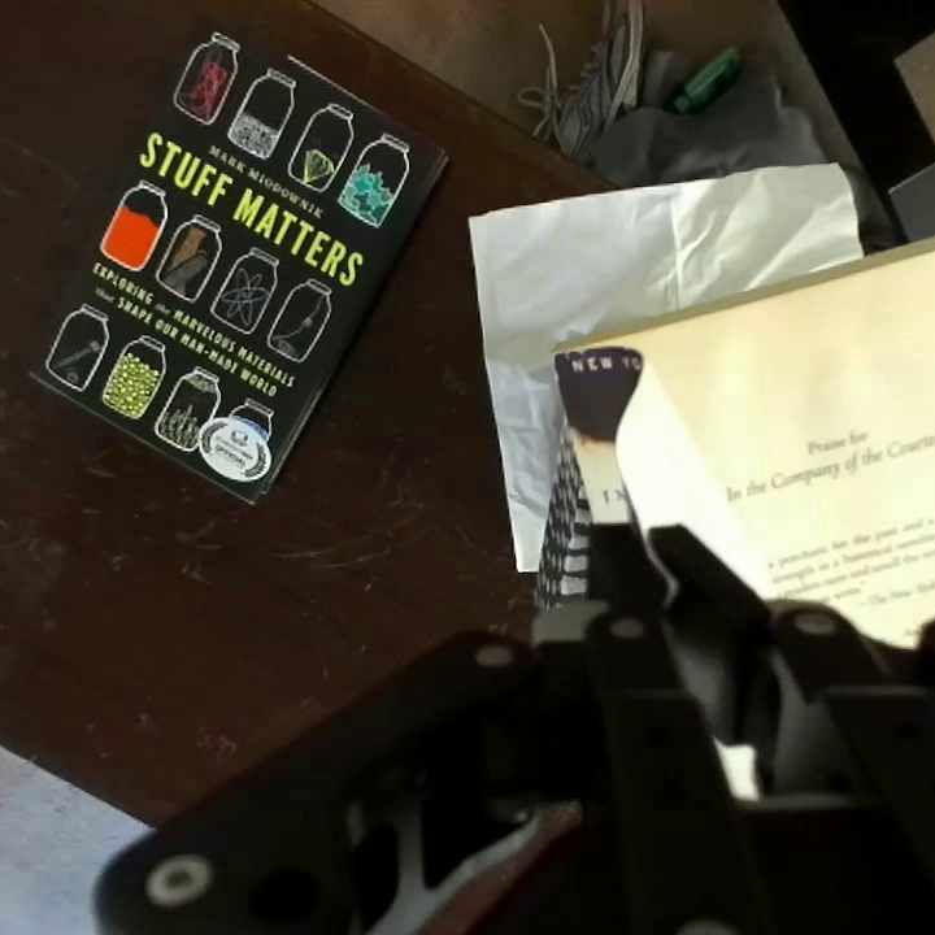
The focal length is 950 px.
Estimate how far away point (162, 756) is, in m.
0.60
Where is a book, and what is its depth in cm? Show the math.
Position in the image: (248, 238)
Opposite edges: (134, 436), (330, 81)
Size in pixels = √((330 − 134)² + (436 − 81)²) = 406 px
Physical size ≈ 22.5 cm
Depth = focal length × physical size ÷ size in pixels = 950 × 22.5 ÷ 406 = 52.6 cm
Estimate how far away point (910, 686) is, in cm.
11.5
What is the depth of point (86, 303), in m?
0.53
